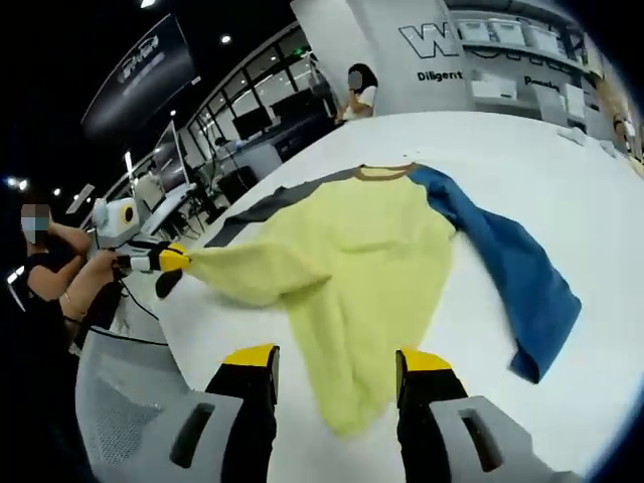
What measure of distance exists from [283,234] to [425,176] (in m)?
0.271

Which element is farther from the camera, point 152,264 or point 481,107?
point 481,107

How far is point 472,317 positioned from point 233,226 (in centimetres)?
50.7

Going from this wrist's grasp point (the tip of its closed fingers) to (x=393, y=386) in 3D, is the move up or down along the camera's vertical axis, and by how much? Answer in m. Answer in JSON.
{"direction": "down", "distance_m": 0.054}

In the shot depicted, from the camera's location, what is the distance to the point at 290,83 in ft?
9.126

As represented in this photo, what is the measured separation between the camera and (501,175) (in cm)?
28.0

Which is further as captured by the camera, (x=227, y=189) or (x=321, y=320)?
(x=227, y=189)

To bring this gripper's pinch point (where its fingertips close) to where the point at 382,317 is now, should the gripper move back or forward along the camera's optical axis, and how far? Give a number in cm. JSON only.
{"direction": "forward", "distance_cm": 6.5}

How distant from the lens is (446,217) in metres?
0.239

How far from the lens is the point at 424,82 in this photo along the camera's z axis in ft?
5.498

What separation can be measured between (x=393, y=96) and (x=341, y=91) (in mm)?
642

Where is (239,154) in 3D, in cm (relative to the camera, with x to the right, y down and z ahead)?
(-112.3, -116.7, 217.3)

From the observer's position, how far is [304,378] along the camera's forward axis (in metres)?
0.174

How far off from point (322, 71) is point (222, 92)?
3307 millimetres

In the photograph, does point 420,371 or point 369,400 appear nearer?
point 420,371

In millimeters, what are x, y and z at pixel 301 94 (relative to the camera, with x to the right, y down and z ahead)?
(-488, -2366, 2514)

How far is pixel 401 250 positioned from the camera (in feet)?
0.791

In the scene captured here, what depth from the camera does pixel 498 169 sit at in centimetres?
29.5

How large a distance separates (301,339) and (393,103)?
277.3 cm

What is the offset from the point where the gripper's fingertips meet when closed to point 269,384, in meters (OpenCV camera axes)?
(-0.038, 0.001, -0.054)

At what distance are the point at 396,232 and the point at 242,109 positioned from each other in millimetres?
5026

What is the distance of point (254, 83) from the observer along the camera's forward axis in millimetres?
2998

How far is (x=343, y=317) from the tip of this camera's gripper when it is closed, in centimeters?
8.1

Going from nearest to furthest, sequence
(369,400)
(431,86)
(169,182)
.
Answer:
(369,400), (169,182), (431,86)

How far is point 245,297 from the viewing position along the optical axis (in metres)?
0.259

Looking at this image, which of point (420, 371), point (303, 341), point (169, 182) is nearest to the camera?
point (420, 371)

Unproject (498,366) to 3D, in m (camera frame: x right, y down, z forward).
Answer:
(0.136, 0.095, 0.116)
